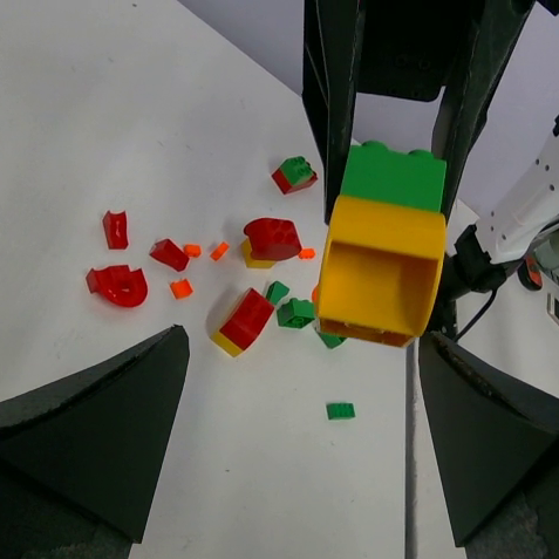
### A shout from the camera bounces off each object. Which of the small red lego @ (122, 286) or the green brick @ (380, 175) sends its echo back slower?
The small red lego.

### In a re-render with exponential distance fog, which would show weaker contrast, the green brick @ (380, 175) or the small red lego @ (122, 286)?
The small red lego.

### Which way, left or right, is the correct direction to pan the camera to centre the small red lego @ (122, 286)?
Left.

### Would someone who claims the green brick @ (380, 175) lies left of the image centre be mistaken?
Yes.

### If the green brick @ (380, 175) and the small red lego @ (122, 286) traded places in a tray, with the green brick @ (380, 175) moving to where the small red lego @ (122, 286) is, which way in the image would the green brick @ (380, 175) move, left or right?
Left.

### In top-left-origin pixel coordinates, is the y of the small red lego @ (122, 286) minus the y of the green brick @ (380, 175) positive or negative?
Positive.

